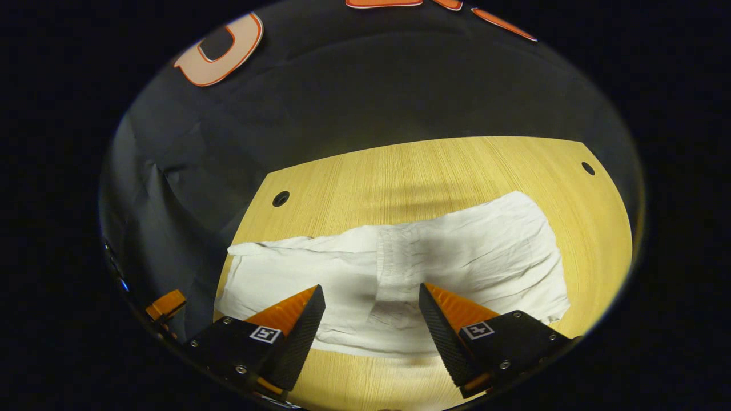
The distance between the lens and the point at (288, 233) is 351 millimeters.
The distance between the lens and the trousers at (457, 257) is 202 millimeters.
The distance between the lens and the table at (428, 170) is 363 millimeters.
